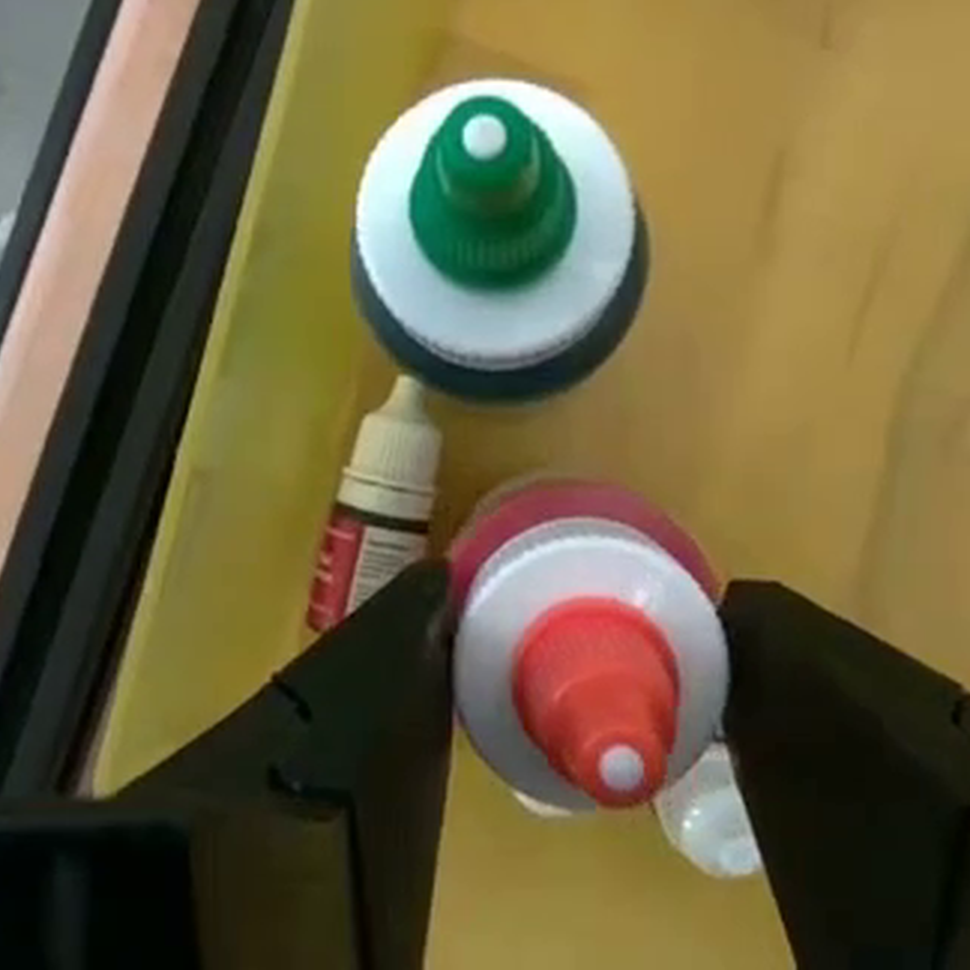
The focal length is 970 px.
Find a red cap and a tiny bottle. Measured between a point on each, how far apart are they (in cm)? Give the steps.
Red cap: at (585, 678), depth ≈ 8.4 cm
Tiny bottle: at (372, 504), depth ≈ 17.1 cm
Gap across the image ≈ 3.2 cm
Depth gap = 17.1 - 8.4 = 8.7 cm
Straight-line distance = sqrt(gap across the image^2 + depth gap^2) = sqrt(3.2^2 + 8.7^2) = 9.3 cm
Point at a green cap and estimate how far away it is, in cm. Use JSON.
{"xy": [501, 223], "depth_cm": 8.2}
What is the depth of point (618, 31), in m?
0.19
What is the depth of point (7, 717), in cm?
17.6
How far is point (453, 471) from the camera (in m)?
0.19
